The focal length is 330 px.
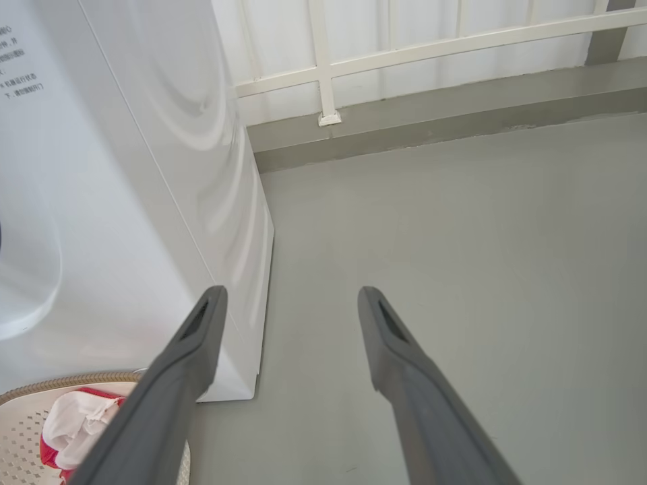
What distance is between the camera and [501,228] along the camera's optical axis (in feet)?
2.251

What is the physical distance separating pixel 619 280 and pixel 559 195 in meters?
0.235

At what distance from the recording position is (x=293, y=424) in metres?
0.448

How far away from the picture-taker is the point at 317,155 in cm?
97.8

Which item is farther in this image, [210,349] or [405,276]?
[405,276]

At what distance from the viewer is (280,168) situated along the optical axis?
3.279 feet

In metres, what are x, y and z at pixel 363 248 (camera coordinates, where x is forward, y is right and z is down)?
(0.697, 0.082, 0.012)

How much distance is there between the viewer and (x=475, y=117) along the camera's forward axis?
0.945m

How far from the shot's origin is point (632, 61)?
103.9cm

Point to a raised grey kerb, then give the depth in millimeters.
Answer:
[457, 107], 982 millimeters

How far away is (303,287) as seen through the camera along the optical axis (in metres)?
0.636

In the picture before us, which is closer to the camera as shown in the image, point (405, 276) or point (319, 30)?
point (405, 276)

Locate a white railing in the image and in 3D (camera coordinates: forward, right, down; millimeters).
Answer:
[321, 60], at (902, -6, -499)

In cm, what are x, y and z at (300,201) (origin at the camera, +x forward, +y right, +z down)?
(86.0, -6.0, -10.8)

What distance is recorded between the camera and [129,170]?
23.0 cm

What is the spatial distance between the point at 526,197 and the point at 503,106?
344 millimetres

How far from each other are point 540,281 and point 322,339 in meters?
0.370

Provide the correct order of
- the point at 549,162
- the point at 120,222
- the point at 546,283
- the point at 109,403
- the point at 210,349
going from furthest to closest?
the point at 549,162
the point at 546,283
the point at 109,403
the point at 120,222
the point at 210,349

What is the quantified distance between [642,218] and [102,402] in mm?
935
